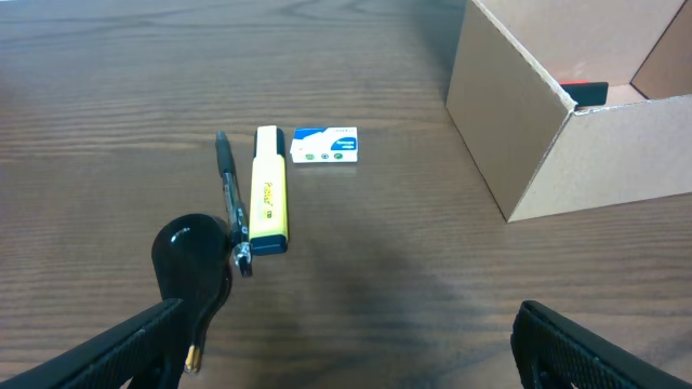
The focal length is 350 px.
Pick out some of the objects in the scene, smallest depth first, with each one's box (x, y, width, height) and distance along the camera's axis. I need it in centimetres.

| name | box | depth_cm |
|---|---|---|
| cardboard box | [447, 0, 245, 222] | 20.3 |
| black pen | [215, 131, 37, 146] | 23.7 |
| yellow highlighter | [250, 125, 39, 130] | 24.2 |
| small white blue box | [290, 128, 68, 35] | 27.9 |
| black red object | [560, 81, 49, 26] | 28.6 |

